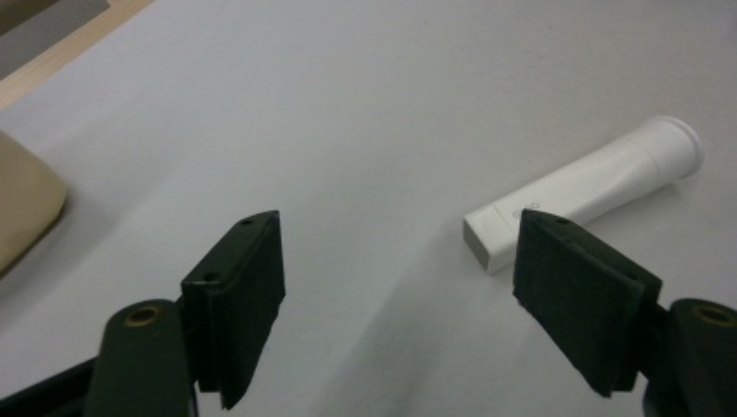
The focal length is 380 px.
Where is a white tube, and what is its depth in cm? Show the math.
Position in the image: (581, 193)
Opposite edges: (470, 247), (695, 134)
Apparent span = √((695 - 470)² + (247 - 134)²) = 252 px
Physical span ≈ 9.3 cm
Depth = focal length × physical span / apparent span = 380 × 9.3 / 252 = 14.0 cm
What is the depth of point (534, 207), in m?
0.140
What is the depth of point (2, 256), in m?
0.180
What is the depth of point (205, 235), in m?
0.182
